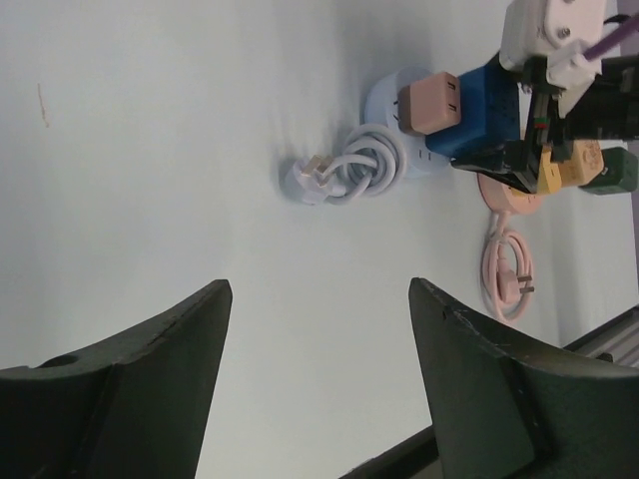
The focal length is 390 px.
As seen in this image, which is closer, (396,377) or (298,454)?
(298,454)

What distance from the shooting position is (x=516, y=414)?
0.068 meters

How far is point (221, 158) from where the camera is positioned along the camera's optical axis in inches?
11.25

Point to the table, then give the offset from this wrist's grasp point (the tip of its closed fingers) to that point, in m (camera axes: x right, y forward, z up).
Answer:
[150, 200], offset (-0.113, 0.109, 0.044)

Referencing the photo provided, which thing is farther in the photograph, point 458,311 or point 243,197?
point 243,197

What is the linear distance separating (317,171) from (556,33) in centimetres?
18.1

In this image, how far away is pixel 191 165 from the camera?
274mm

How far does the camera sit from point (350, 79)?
355mm

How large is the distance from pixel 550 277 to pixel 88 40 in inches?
22.93

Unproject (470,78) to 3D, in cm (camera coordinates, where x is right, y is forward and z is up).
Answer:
(12.2, 32.0, 13.3)

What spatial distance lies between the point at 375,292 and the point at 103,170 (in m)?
0.242

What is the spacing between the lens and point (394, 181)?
0.333 meters

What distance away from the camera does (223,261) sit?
285mm

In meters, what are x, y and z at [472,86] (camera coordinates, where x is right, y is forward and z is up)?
(0.123, 0.319, 0.125)

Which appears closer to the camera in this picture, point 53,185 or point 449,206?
point 53,185

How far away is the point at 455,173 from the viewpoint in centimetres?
43.2

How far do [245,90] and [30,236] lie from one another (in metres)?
0.174

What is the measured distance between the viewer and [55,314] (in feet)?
0.746
